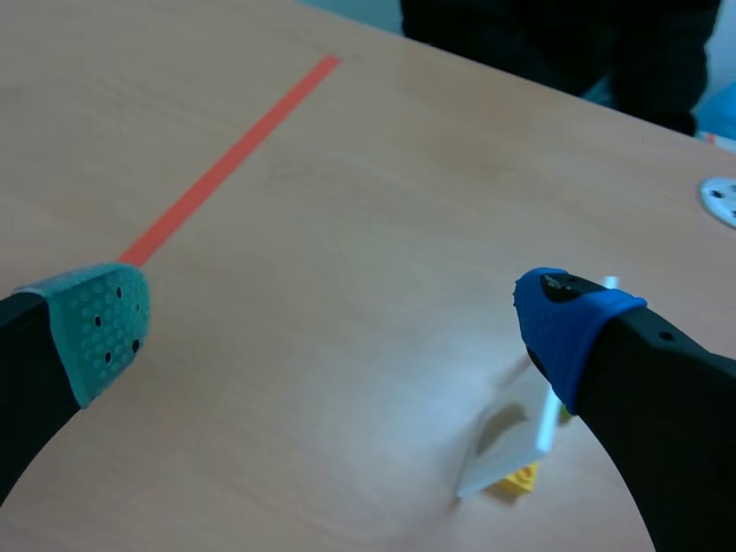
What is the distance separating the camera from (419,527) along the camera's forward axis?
0.894 ft

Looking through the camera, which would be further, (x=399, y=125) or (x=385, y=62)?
(x=385, y=62)

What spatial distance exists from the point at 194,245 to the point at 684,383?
0.363 m

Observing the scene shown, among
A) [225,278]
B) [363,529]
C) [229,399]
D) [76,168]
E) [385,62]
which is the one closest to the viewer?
[363,529]

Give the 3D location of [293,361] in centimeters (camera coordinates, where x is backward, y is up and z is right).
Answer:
(-32.4, -6.3, -5.9)

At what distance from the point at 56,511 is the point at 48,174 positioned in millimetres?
285

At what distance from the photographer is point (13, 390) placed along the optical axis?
78 mm

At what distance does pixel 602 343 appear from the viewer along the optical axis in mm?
86

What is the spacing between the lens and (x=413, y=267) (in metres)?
0.384

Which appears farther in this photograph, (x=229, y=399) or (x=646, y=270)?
(x=646, y=270)

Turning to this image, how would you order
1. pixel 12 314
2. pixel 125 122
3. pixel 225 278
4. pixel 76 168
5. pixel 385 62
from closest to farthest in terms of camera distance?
pixel 12 314
pixel 225 278
pixel 76 168
pixel 125 122
pixel 385 62

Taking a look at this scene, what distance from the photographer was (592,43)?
614mm

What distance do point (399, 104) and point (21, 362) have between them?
19.31 inches

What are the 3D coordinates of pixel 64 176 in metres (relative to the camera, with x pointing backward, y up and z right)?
(-0.394, 0.086, -0.275)

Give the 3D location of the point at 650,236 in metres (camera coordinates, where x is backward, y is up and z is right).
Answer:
(-0.438, 0.037, 0.271)

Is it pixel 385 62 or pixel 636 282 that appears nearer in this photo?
pixel 636 282

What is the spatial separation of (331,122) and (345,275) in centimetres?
19.8

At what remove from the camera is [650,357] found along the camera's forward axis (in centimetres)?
7.3

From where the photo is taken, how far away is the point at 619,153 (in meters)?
0.504

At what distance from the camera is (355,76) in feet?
1.755

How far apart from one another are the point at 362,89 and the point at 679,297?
39.2 centimetres

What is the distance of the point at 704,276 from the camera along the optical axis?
418 mm
